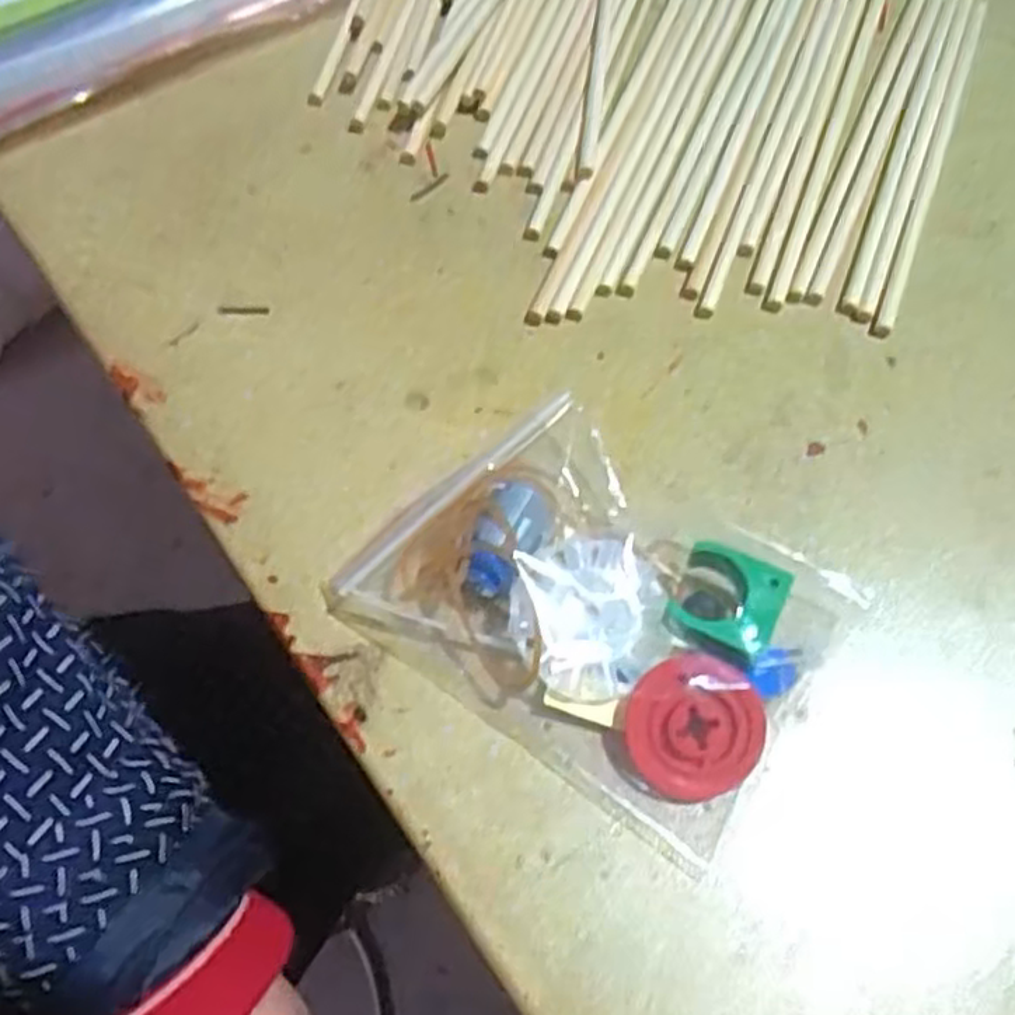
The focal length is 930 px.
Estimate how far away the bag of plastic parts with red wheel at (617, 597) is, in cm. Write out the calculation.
Endpoints: (400, 510), (759, 773)
Physical span ~ 11.2 cm
Apparent span = sqrt((759 - 400)**2 + (773 - 510)**2) = 445 px
Distance = focal length * physical span / apparent span = 930 * 11.2 / 445 = 23.4 cm
